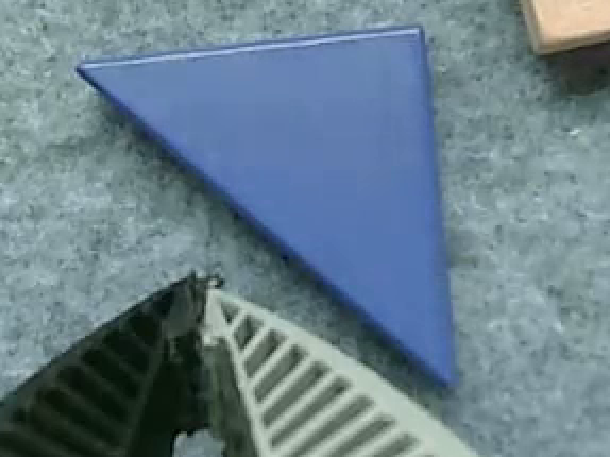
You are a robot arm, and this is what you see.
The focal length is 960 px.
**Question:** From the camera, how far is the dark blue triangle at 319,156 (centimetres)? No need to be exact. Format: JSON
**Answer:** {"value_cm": 12}

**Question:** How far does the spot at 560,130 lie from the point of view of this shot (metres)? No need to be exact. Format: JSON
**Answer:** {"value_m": 0.13}

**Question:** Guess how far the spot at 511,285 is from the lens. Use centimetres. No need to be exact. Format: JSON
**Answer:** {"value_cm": 13}

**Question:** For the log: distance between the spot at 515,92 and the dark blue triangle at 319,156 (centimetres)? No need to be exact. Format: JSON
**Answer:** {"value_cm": 3}

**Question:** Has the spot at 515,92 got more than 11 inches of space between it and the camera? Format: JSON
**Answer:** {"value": false}

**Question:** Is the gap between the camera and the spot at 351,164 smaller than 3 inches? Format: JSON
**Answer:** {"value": false}

